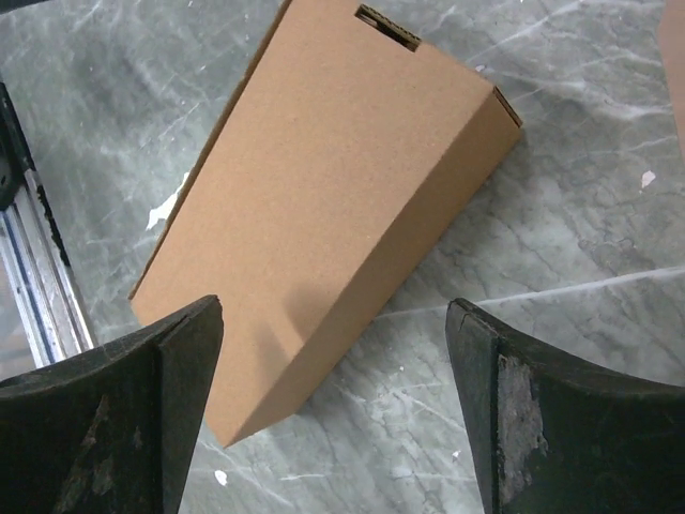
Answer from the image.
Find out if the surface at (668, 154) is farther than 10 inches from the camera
no

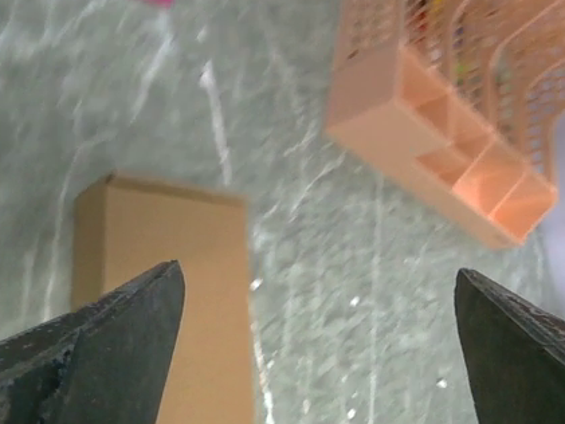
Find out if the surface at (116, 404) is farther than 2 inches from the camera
yes

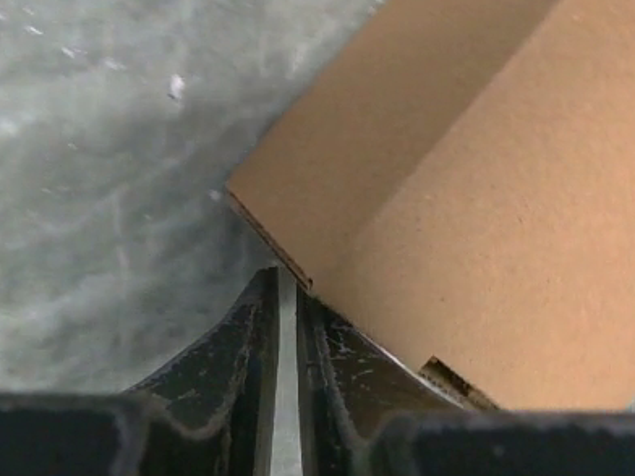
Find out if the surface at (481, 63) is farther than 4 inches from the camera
yes

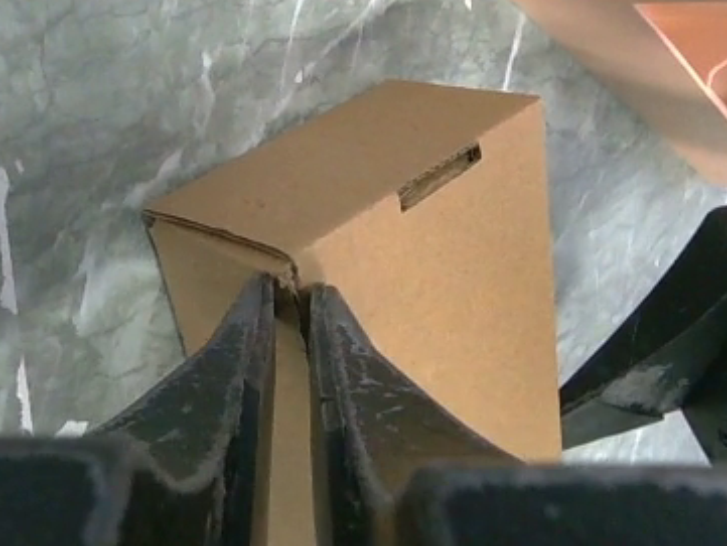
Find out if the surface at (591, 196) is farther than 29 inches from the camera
no

